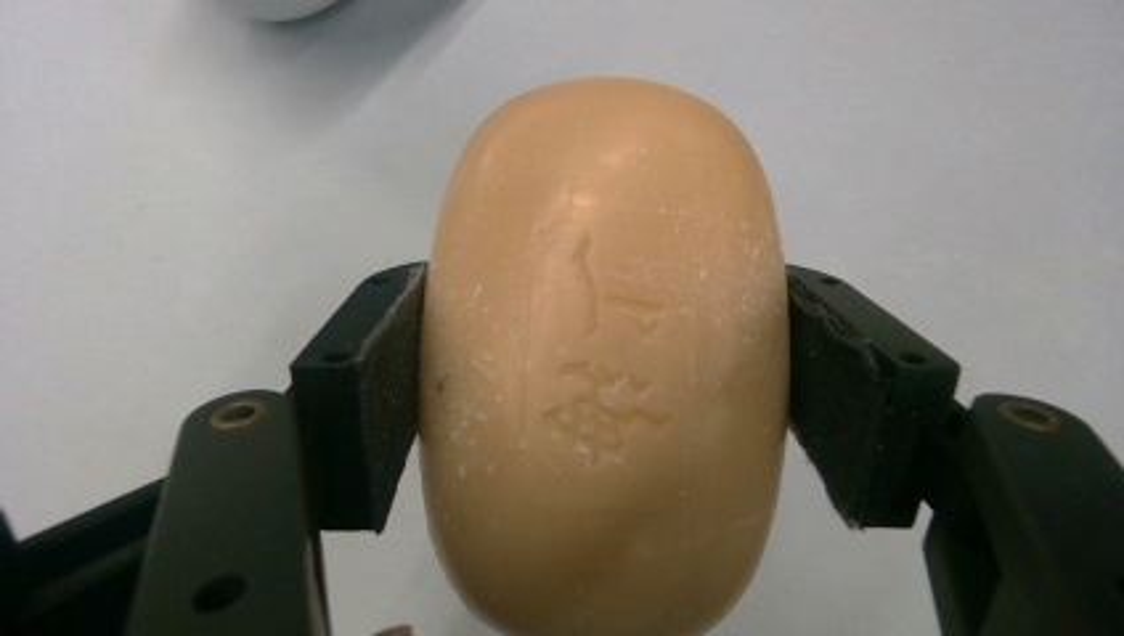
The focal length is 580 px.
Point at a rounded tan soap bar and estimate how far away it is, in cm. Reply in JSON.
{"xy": [605, 321], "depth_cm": 8.1}
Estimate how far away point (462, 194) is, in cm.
9.4
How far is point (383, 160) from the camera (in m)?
0.205
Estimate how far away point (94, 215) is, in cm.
20.5
